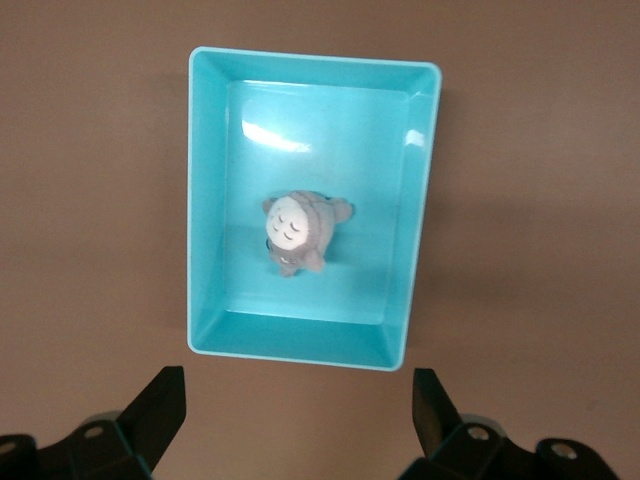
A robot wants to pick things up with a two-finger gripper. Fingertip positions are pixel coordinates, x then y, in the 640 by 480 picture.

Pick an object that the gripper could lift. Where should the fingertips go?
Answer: [[261, 234], [337, 232]]

